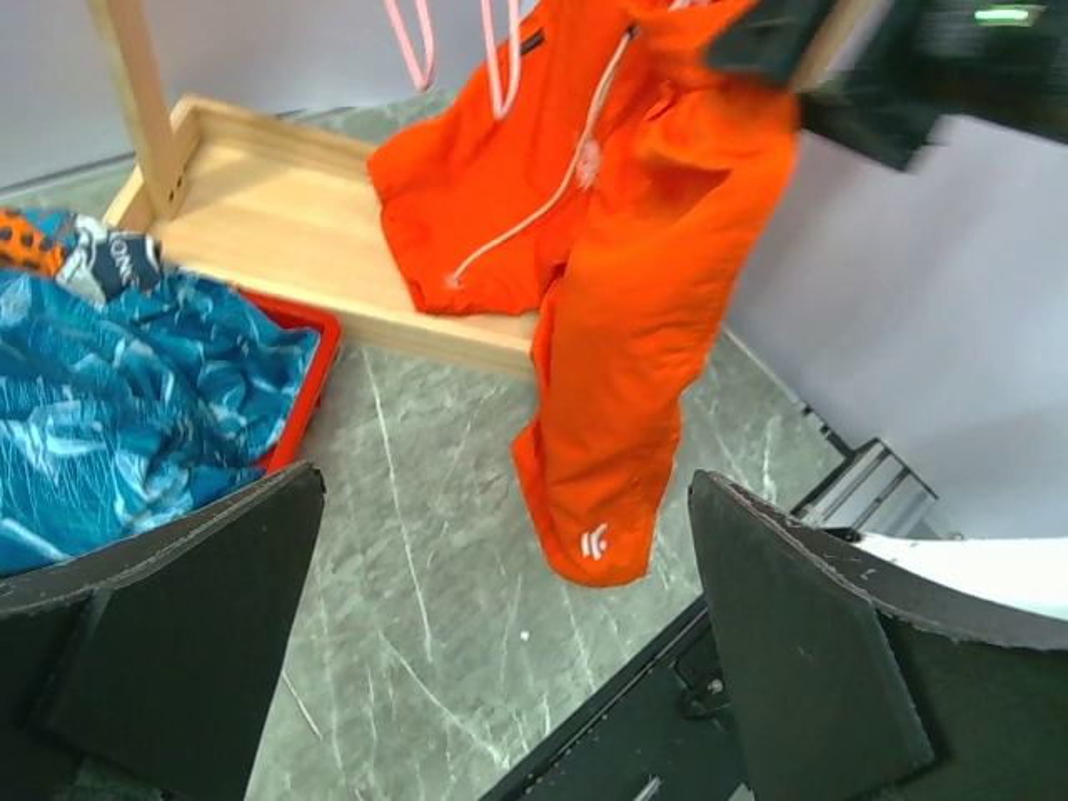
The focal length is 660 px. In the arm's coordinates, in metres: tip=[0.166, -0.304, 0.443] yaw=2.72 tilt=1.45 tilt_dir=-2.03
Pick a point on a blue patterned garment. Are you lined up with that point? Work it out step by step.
Blue patterned garment: at (142, 401)
Going straight down, the gripper lands at: (370, 714)
Gap right in the picture ≈ -0.200 m
Gap up in the picture ≈ 0.193 m
Picture right, in the arm's axes = (cos(yaw), sin(yaw)) = (cos(2.72), sin(2.72)) = (-0.912, 0.409)
Picture up, in the arm's axes = (-sin(yaw), cos(yaw)) = (-0.409, -0.912)
Move = gap right × picture right + gap up × picture up = -0.200 × (-0.912, 0.409) + 0.193 × (-0.409, -0.912) = (0.103, -0.258) m
New position = tip + move = (0.166, -0.304) + (0.103, -0.258) = (0.269, -0.562) m
Distance to move = √(0.103² + (-0.258)²) = 0.278 m
Lined up (within 0.02 m)? 0.278 ≥ 0.02, so no
